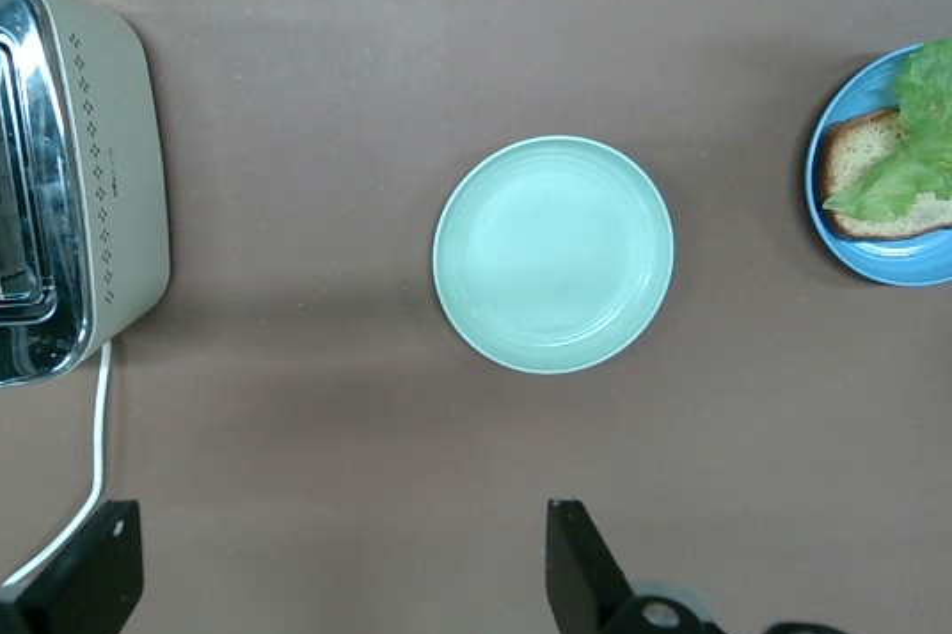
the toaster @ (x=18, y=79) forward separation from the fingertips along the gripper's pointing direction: 229 millimeters
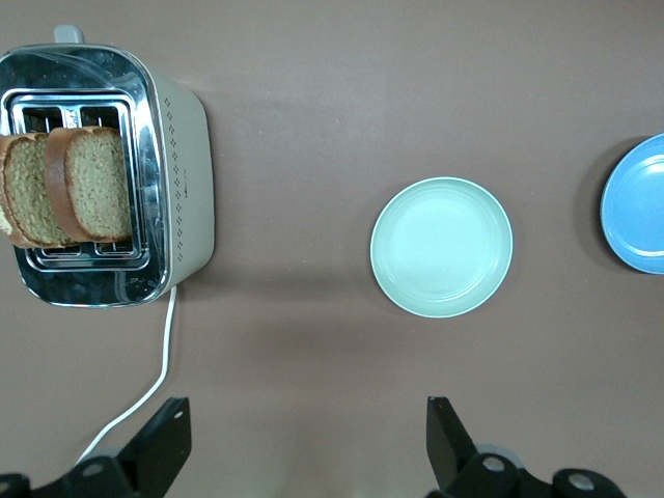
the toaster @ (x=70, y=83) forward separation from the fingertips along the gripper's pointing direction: 215 millimeters
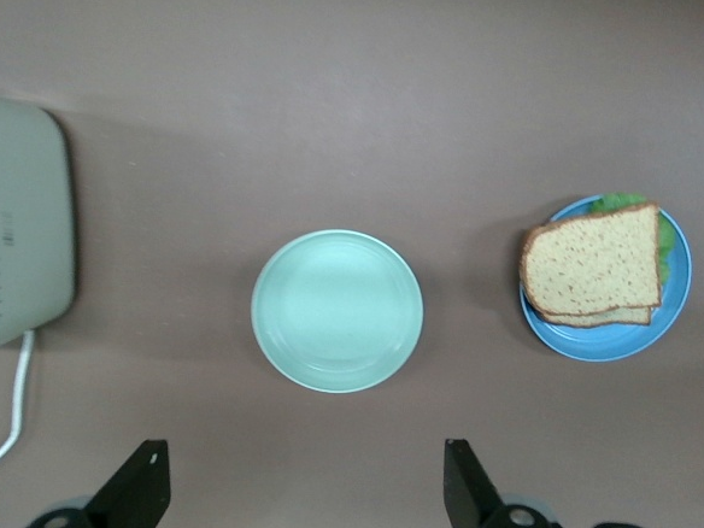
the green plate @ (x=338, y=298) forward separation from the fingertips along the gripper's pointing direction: 400 millimeters
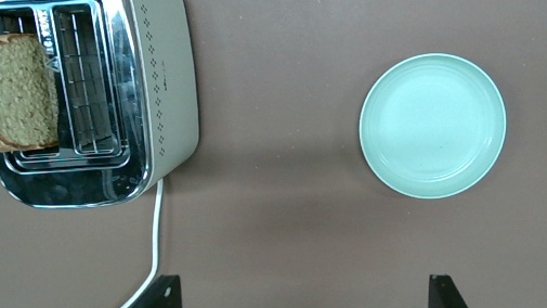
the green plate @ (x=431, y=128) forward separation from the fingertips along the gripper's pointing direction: 421 millimeters
